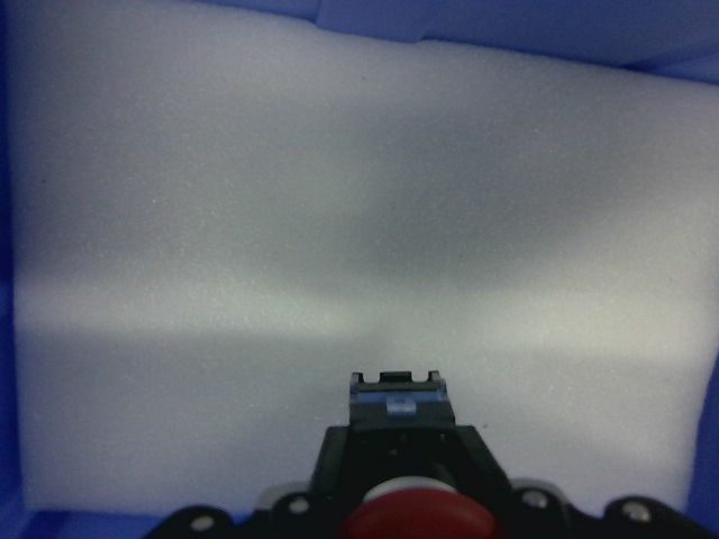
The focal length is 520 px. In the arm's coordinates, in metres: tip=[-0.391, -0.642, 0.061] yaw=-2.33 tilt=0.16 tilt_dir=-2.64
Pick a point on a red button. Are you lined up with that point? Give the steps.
Red button: pixel (418, 513)
Where the gripper would land: (380, 411)
Error right in the image: about -0.008 m (as if seen from straight overhead; perspective puts the point's pixel right of the landing spot)
Error up in the image: about 0.017 m (as if seen from straight overhead; perspective puts the point's pixel below the landing spot)
Image right, in the arm's axes = (cos(yaw), sin(yaw)) = (cos(-2.33), sin(-2.33)) = (-0.688, -0.725)
Image up, in the arm's axes = (-sin(yaw), cos(yaw)) = (0.725, -0.688)
Move = error right * image right + error up * image up = -0.008 * (-0.688, -0.725) + 0.017 * (0.725, -0.688) = (0.018, -0.006) m
Goal = tip + move = (-0.391, -0.642) + (0.018, -0.006) = (-0.373, -0.648) m
Distance to move = sqrt(0.018^2 + (-0.006)^2) = 0.019 m
Lined up (within 0.02 m)? 0.019 < 0.02, so yes
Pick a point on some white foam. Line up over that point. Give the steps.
White foam: pixel (271, 207)
Where the gripper would land: (380, 411)
Error right in the image: about -0.036 m
Error up in the image: about 0.076 m
Image right, in the arm's axes = (cos(yaw), sin(yaw)) = (cos(-2.33), sin(-2.33)) = (-0.688, -0.725)
Image up, in the arm's axes = (-sin(yaw), cos(yaw)) = (0.725, -0.688)
Move = error right * image right + error up * image up = -0.036 * (-0.688, -0.725) + 0.076 * (0.725, -0.688) = (0.080, -0.026) m
Goal = tip + move = (-0.391, -0.642) + (0.080, -0.026) = (-0.311, -0.668) m
Distance to move = sqrt(0.080^2 + (-0.026)^2) = 0.084 m
Lined up to begin with (within 0.02 m)? 0.084 >= 0.02, so no
